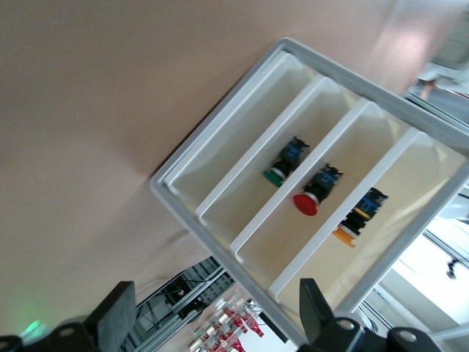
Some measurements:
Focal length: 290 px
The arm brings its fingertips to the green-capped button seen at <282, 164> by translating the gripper 0.079 m right, 0.061 m up and 0.274 m forward.
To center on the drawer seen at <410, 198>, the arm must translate right.
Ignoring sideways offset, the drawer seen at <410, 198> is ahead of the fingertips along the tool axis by 0.285 m.
